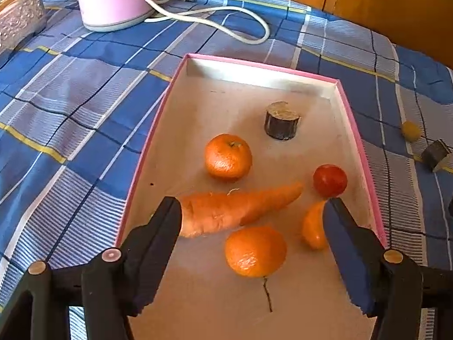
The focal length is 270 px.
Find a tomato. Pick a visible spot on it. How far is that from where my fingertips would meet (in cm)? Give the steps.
Where the fingertips would meet: pixel (250, 200), depth ≈ 13.1 cm
Tomato: pixel (328, 179), depth ≈ 22.0 cm
Ahead = object depth - fingertip depth = 22.0 - 13.1 = 8.9 cm
Right of the fingertips ≈ 6.5 cm
Down from the fingertips ≈ 0.8 cm
Total distance = √(ahead² + right² + down²) = √(8.9² + 6.5² + 0.8²) = 11.0 cm
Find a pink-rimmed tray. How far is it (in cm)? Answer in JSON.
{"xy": [210, 326], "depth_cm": 14.3}
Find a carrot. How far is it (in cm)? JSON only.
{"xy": [208, 213], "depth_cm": 17.3}
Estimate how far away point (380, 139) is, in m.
0.302
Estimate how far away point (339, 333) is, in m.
0.147
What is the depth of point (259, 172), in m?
0.238
